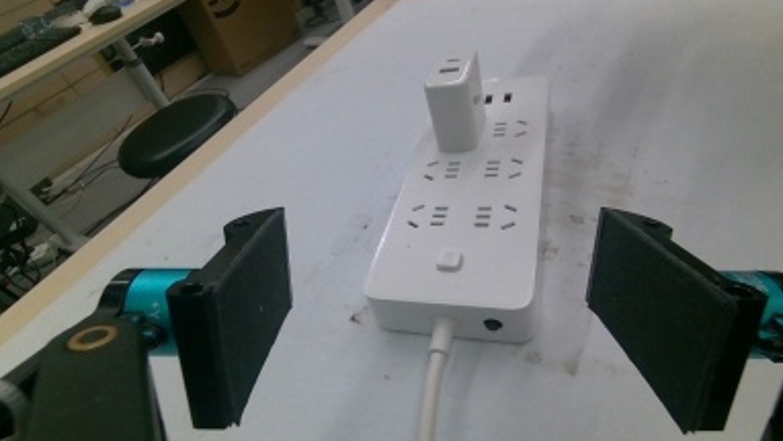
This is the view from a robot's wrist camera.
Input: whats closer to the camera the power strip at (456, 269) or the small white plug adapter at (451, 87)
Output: That would be the power strip.
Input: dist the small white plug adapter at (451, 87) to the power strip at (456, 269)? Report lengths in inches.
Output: It comes to 4.4 inches.
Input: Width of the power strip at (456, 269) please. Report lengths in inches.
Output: My estimate is 3.3 inches.
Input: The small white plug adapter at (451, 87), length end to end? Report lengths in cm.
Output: Looks like 5.9 centimetres.
